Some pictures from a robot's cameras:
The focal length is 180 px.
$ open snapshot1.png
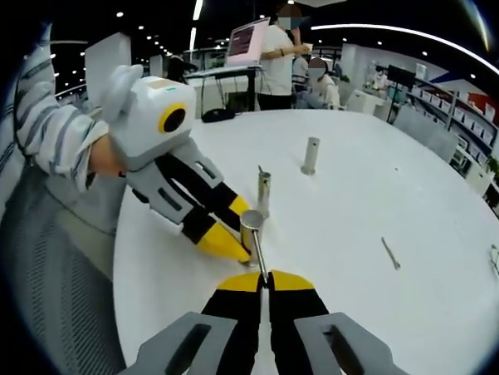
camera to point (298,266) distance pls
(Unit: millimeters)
Its depth is about 167 mm.

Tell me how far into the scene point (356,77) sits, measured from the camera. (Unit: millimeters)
It's 3698 mm away.

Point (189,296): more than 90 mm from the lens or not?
yes

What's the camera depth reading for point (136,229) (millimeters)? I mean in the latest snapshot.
I'd say 205 mm.

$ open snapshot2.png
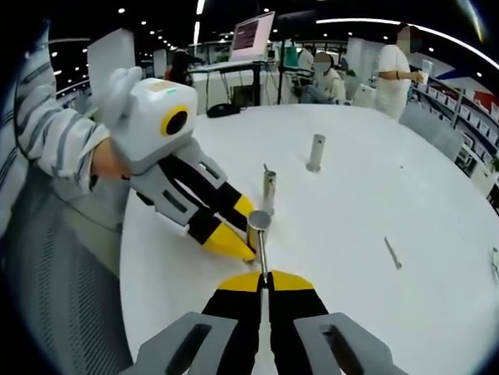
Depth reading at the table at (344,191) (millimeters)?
Close to 256 mm.

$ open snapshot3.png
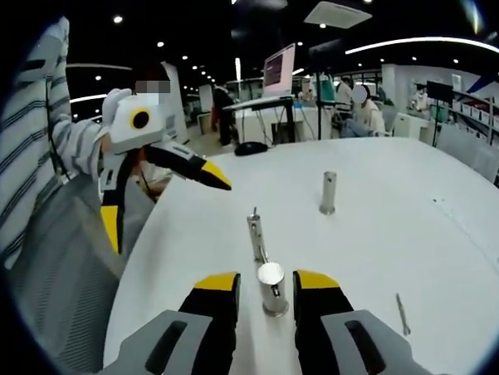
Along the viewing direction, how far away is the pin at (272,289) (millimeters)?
I'd say 105 mm.

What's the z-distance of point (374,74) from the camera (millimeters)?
I'd say 3523 mm.

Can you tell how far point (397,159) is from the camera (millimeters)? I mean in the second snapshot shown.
Somewhere near 347 mm.

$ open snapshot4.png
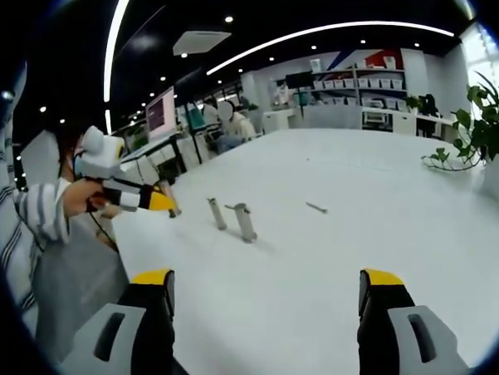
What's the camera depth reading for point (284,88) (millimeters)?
Around 4254 mm.

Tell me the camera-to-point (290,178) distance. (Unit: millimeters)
Estimated at 455 mm.

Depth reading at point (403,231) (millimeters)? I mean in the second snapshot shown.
186 mm from the camera.

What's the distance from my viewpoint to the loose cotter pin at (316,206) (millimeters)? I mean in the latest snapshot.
About 319 mm.

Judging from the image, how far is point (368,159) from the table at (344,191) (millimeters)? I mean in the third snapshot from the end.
Looks like 164 mm.

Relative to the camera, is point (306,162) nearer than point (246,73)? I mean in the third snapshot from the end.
yes

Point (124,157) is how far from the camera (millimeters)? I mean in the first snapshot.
Around 101 mm.

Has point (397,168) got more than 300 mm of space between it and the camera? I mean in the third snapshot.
yes

